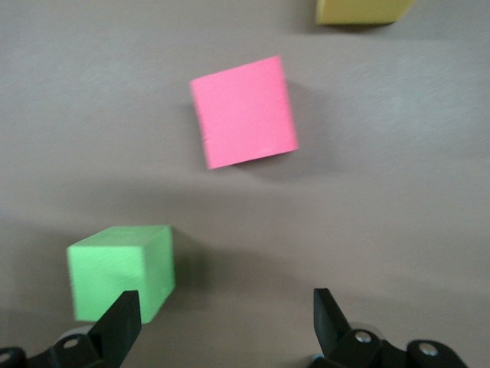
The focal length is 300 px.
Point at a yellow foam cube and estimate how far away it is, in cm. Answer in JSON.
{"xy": [332, 11], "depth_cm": 20.7}
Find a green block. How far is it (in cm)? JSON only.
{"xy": [123, 258], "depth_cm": 21.0}
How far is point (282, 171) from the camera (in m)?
0.247
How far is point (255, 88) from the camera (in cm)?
18.5
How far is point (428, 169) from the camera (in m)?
0.229
